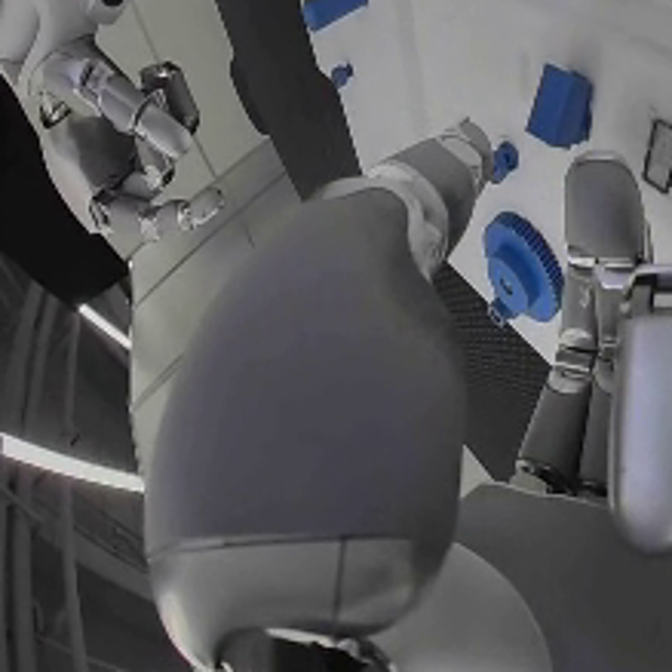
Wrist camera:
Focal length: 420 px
Input: Work out how far pixel (529, 170) is from the camera's viewpoint. Answer in m. Return JSON.
Output: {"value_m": 0.19}
Input: Work out how far pixel (148, 421) is from the camera's viewpoint. Answer in m. Return JSON.
Output: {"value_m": 2.04}
Input: Work out how far pixel (237, 207) is from the camera's viewpoint. Answer in m. Return JSON.
Output: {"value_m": 2.66}
Input: Work out how far pixel (596, 44) is from the camera's viewpoint. Answer in m. Return JSON.
Output: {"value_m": 0.11}
